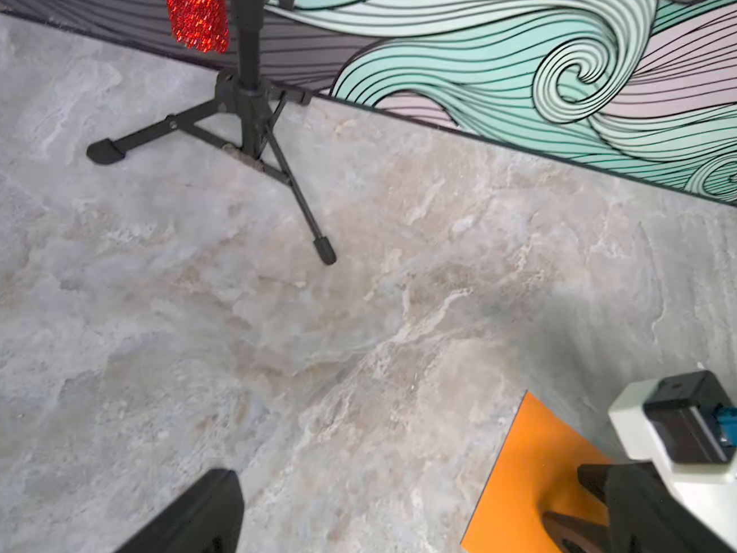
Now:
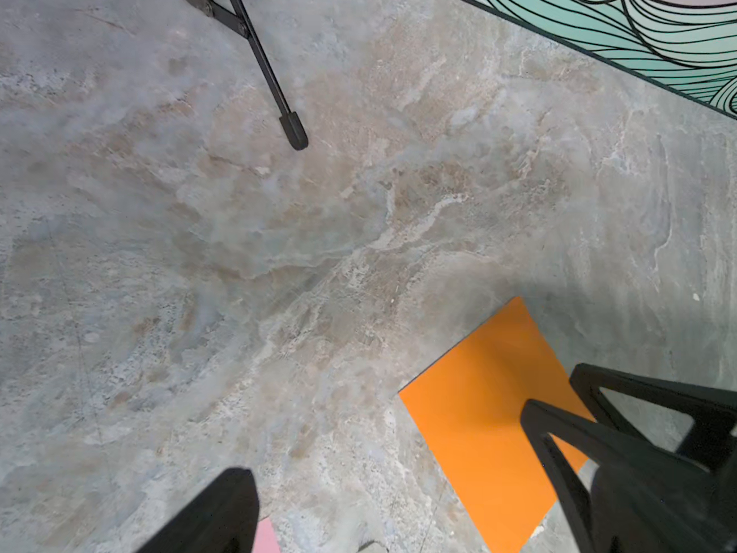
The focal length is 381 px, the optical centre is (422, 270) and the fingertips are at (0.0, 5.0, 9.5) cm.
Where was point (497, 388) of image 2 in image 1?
[515, 466]
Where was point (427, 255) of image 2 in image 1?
[440, 344]
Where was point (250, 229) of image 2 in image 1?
[291, 333]
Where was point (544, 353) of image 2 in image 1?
[557, 429]
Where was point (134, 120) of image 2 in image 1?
[201, 254]
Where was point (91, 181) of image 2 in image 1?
[168, 305]
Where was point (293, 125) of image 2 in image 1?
[324, 246]
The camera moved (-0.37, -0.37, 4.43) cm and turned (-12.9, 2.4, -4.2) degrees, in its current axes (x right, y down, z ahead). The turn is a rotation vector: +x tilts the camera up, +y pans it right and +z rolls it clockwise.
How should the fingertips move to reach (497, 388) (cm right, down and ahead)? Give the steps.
Match in image 1: (515, 466)
Lens distortion: small, but non-square pixels can throw off triangulation
Depth by eye ≈ 26.6 cm
Right of the camera ≈ 5.3 cm
Down from the camera ≈ 7.7 cm
Offset = (right, down, depth) - fingertips = (5.3, 7.7, 26.6) - (0.0, 5.0, 9.5) = (5.3, 2.7, 17.1) cm
Between the fingers? no
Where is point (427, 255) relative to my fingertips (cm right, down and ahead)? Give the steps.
Match in image 1: (440, 344)
Lens distortion: small
Without the rotation = (440, 344) rotated by (12.9, -2.4, 4.2) degrees = (422, 258)
Parallax in x = 422 - 427 = -5 px, too small to triangulate
Depth by eye ≈ 27.9 cm
Right of the camera = (x - centre x) × depth / focal length = (427 - 422) × 27.9 / 381 = 0.4 cm
Down from the camera = (y - centre y) × depth / focal length = (255 - 270) × 27.9 / 381 = -1.1 cm
Offset = (right, down, depth) - fingertips = (0.4, -1.1, 27.9) - (0.0, 5.0, 9.5) = (0.4, -6.1, 18.4) cm
Between the fingers? no
